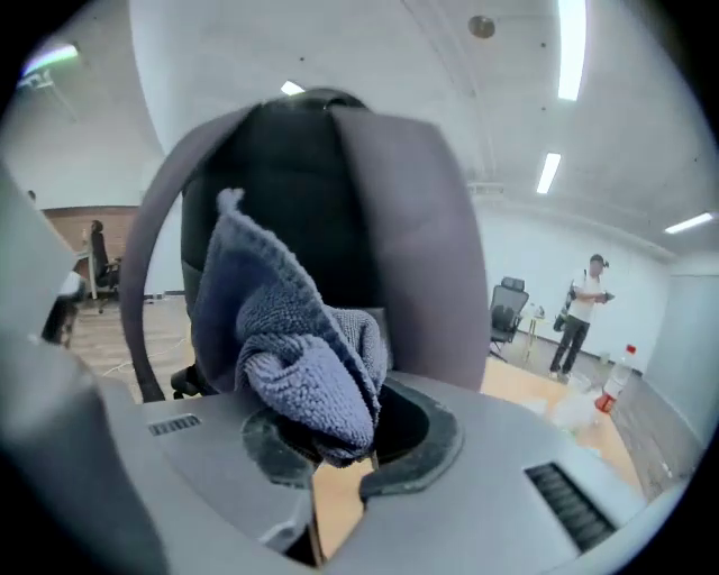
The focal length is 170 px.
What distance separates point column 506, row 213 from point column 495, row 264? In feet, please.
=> It comes to 4.1 feet.
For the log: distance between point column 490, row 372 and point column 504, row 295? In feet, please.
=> Around 7.2 feet.
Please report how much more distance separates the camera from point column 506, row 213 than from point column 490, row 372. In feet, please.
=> About 8.6 feet.
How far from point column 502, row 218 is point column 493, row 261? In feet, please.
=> 3.5 feet or so.
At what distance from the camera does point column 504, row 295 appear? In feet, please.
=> About 6.3 feet.
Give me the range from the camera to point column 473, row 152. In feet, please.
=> About 7.7 feet.
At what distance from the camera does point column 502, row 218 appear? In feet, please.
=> The depth is 10.2 feet.
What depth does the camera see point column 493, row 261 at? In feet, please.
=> Looks like 10.8 feet.
